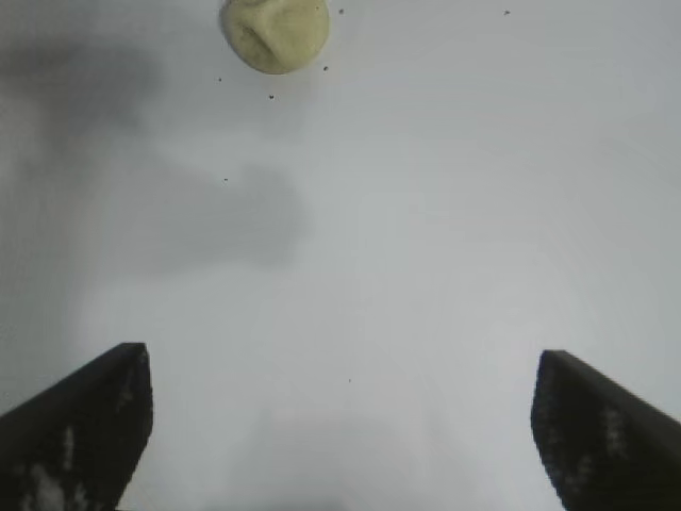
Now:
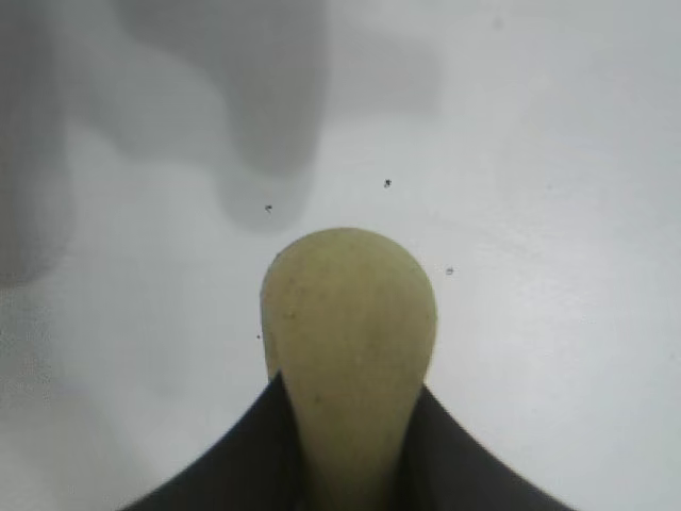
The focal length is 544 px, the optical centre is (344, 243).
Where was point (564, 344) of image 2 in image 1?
[485, 64]
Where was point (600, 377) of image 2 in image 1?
[525, 95]
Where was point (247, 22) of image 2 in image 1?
out of view
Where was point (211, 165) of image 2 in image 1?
out of view
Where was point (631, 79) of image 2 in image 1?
out of view
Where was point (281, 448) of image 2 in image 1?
on the gripper
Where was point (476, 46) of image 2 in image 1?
out of view
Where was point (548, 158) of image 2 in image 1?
out of view
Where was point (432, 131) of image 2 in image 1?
out of view
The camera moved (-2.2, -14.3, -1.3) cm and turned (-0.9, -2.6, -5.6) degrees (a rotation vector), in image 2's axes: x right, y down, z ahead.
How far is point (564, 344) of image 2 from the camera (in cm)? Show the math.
Same point in image 1: (485, 64)
Lens distortion: small
Without the rotation = (485, 64) rotated by (0.9, 2.6, 5.6) degrees = (530, 68)
Parallax in y = 68 - 344 = -276 px
Pixels from centre = 68 - 243 = -175 px
Depth = (focal length * move down - pixels from centre * move ahead) / parallax = (544 * (-14.3) - (-175) * (-1.3)) / (-276) = (-7779.2 - 227.5) / (-276) = -8006.7 / (-276) = 29.0 cm
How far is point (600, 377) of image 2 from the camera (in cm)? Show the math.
Same point in image 1: (525, 95)
Lens distortion: small
Without the rotation = (525, 95) rotated by (0.9, 2.6, 5.6) degrees = (568, 103)
Parallax in y = 103 - 377 = -274 px
Pixels from centre = 103 - 243 = -140 px
Depth = (focal length * move down - pixels from centre * move ahead) / parallax = (544 * (-14.3) - (-140) * (-1.3)) / (-274) = (-7779.2 - 182) / (-274) = -7961.2 / (-274) = 29.1 cm
